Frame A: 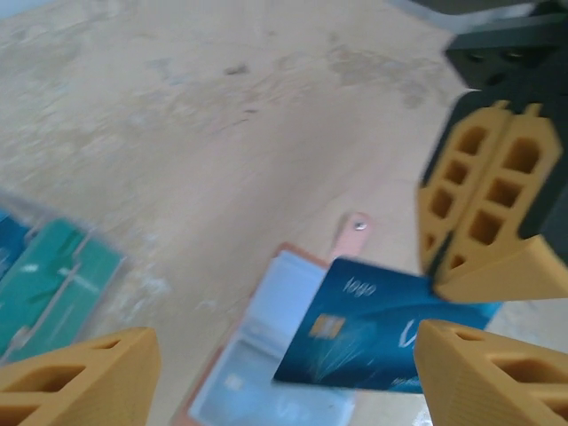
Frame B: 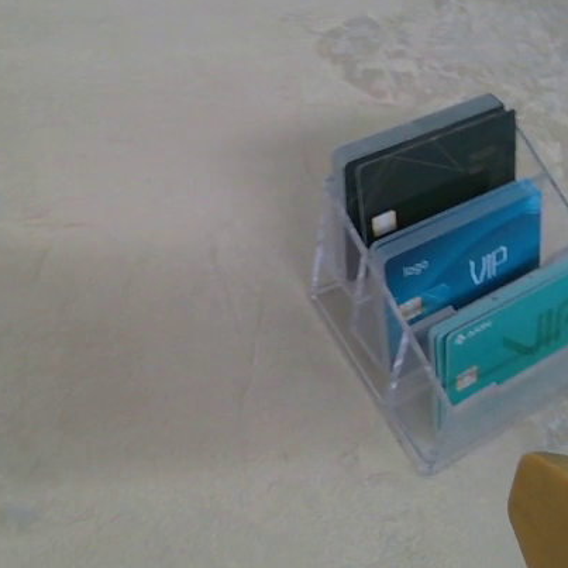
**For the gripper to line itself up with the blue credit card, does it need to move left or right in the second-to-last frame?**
Right

